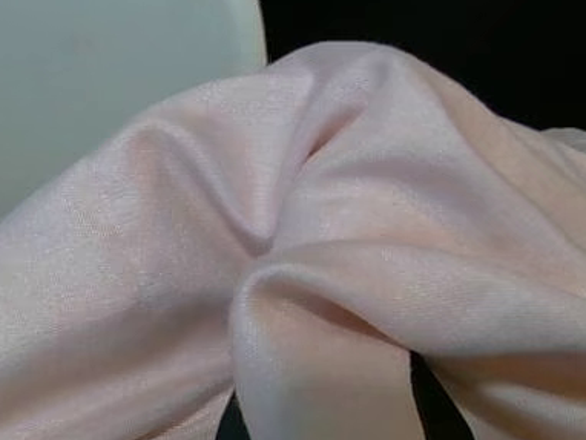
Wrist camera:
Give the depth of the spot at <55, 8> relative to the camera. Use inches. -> About 10.6 in
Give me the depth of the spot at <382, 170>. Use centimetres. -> About 9.5 cm
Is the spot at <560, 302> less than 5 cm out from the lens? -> No
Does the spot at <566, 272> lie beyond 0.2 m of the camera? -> No
